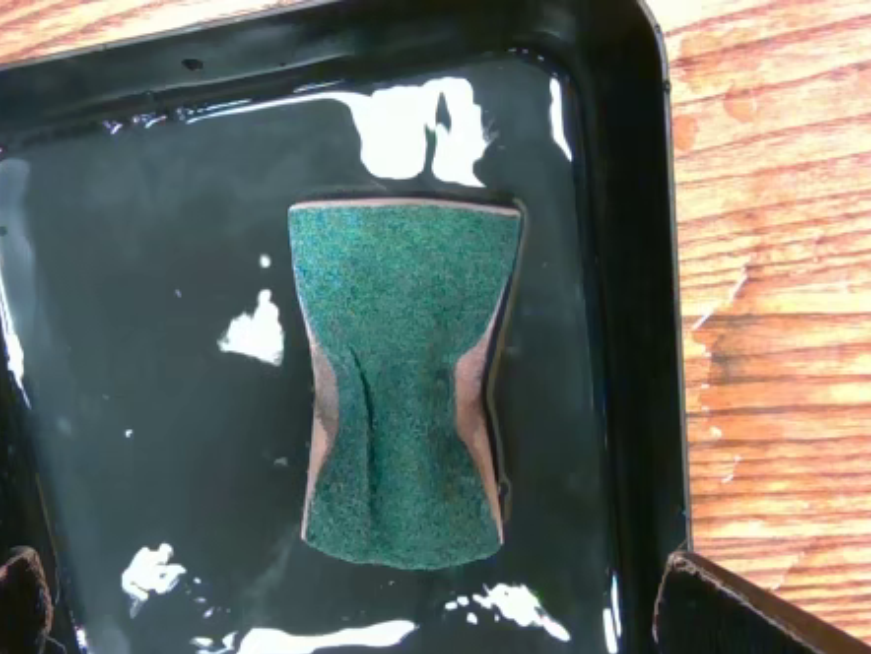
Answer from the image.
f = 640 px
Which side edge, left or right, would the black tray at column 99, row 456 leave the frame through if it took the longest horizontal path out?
right
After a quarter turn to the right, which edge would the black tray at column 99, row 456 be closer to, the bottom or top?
top
